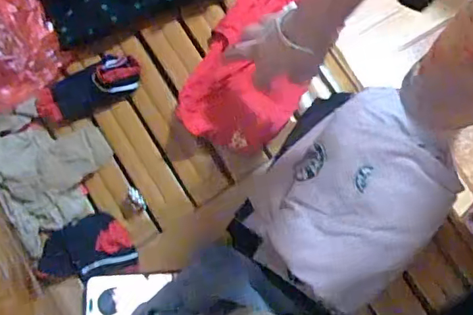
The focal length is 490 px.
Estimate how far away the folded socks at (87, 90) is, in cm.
69.5
